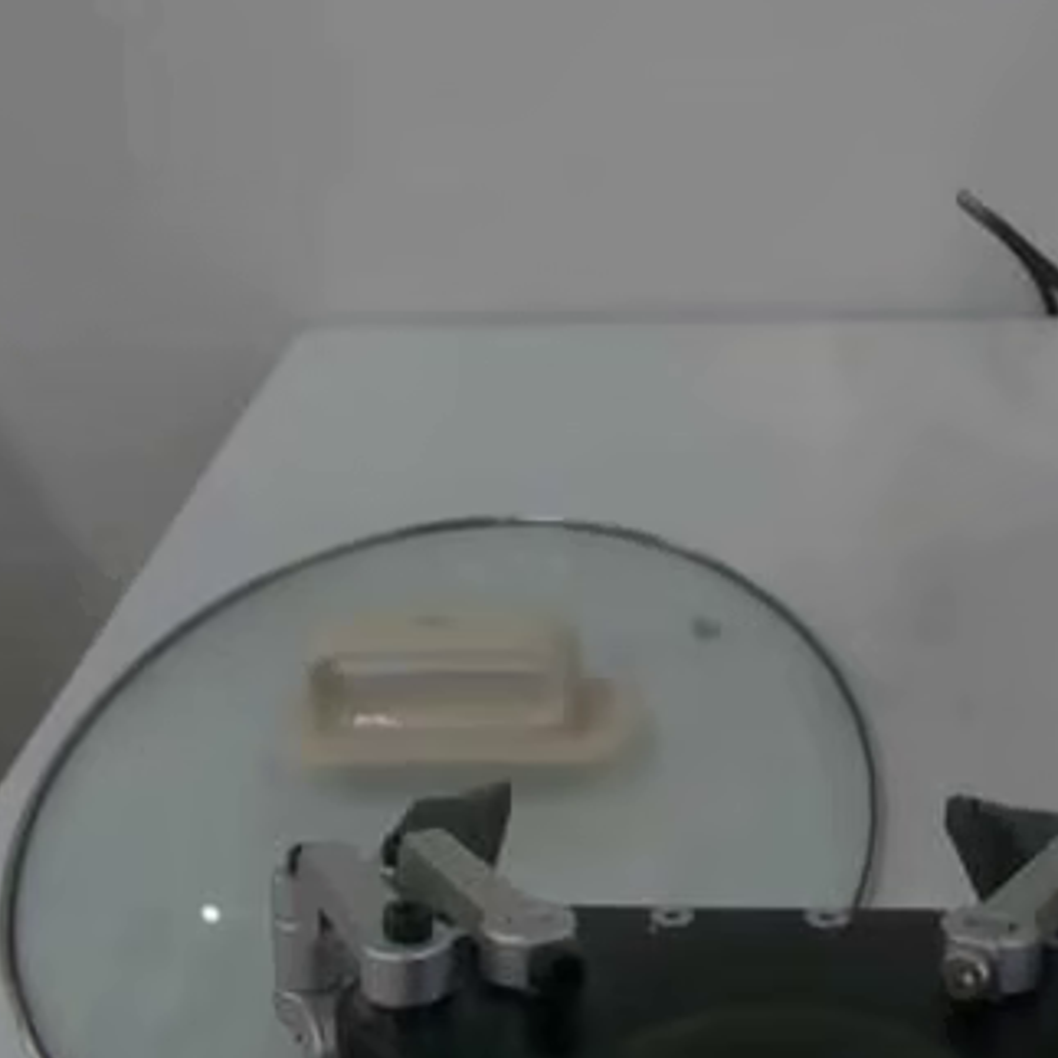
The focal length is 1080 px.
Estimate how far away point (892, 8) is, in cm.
53.3
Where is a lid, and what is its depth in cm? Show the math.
Position in the image: (722, 817)
Endpoints: (10, 985), (805, 629)
Size in the image = sqrt((805 - 10)**2 + (985 - 629)**2) = 871 px
Actual size ~ 27.4 cm
Depth = focal length * actual size / size in the image = 1080 * 27.4 / 871 = 34.0 cm
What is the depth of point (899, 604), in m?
0.427
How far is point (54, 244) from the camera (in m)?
0.597
